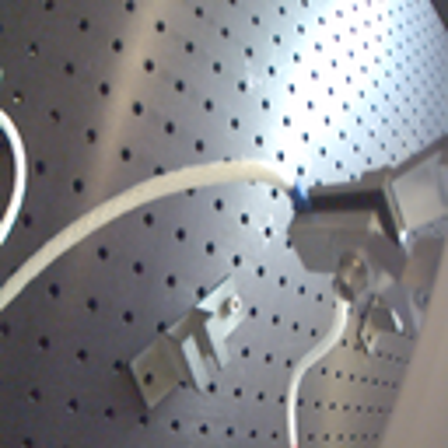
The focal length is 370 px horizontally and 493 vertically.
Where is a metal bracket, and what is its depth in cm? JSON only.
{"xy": [176, 355], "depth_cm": 22.9}
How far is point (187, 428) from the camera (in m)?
0.25
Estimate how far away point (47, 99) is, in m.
0.20
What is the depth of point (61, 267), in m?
0.20
